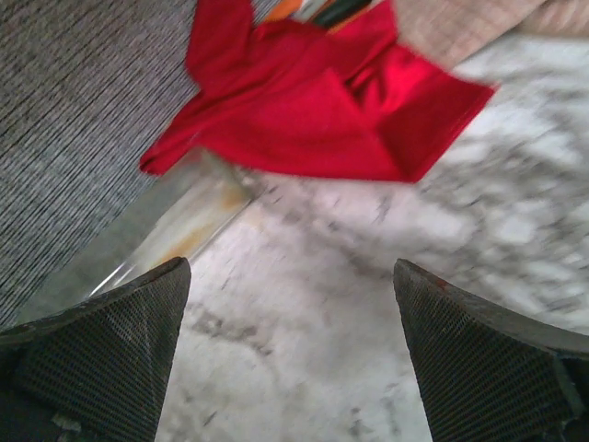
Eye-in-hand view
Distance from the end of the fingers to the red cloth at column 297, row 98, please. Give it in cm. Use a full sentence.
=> Right now, the red cloth is 18.2 cm from the gripper tips.
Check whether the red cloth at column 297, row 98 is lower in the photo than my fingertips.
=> No.
